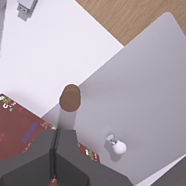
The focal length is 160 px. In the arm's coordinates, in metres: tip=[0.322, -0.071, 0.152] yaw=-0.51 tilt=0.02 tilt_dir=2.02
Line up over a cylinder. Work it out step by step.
Cylinder: at (70, 98)
Where the gripper would land: (68, 98)
Offset right in the picture ≈ 0.002 m
Offset up in the picture ≈ 0.000 m
Picture right, in the arm's axes = (cos(yaw), sin(yaw)) = (cos(-0.51), sin(-0.51)) = (0.873, -0.488)
Picture up, in the arm's axes = (-sin(yaw), cos(yaw)) = (0.488, 0.873)
Move = offset right × picture right + offset up × picture up = 0.002 × (0.873, -0.488) + 0.000 × (0.488, 0.873) = (0.002, -0.001) m
Target = tip + move = (0.322, -0.071) + (0.002, -0.001) = (0.324, -0.072) m
Length of the move = √(0.002² + (-0.001)²) = 0.002 m
Lined up already (within 0.02 m)? 0.002 < 0.02, so yes
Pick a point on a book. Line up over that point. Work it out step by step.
Book: at (12, 139)
Where the gripper would land: (68, 98)
Offset right in the picture ≈ -0.097 m
Offset up in the picture ≈ -0.081 m
Picture right, in the arm's axes = (cos(yaw), sin(yaw)) = (cos(-0.51), sin(-0.51)) = (0.873, -0.488)
Picture up, in the arm's axes = (-sin(yaw), cos(yaw)) = (0.488, 0.873)
Move = offset right × picture right + offset up × picture up = -0.097 × (0.873, -0.488) + (-0.081) × (0.488, 0.873) = (-0.124, -0.023) m
Target = tip + move = (0.322, -0.071) + (-0.124, -0.023) = (0.198, -0.094) m
Length of the move = √((-0.124)² + (-0.023)²) = 0.126 m
Lined up already (within 0.02 m)? 0.126 ≥ 0.02, so no
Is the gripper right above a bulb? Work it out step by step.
Bulb: at (117, 145)
Where the gripper would land: (68, 98)
Offset right in the picture ≈ 0.083 m
Offset up in the picture ≈ -0.090 m
Picture right, in the arm's axes = (cos(yaw), sin(yaw)) = (cos(-0.51), sin(-0.51)) = (0.873, -0.488)
Picture up, in the arm's axes = (-sin(yaw), cos(yaw)) = (0.488, 0.873)
Move = offset right × picture right + offset up × picture up = 0.083 × (0.873, -0.488) + (-0.090) × (0.488, 0.873) = (0.029, -0.119) m
Target = tip + move = (0.322, -0.071) + (0.029, -0.119) = (0.351, -0.190) m
Length of the move = √(0.029² + (-0.119)²) = 0.122 m
Lined up (within 0.02 m)? 0.122 ≥ 0.02, so no
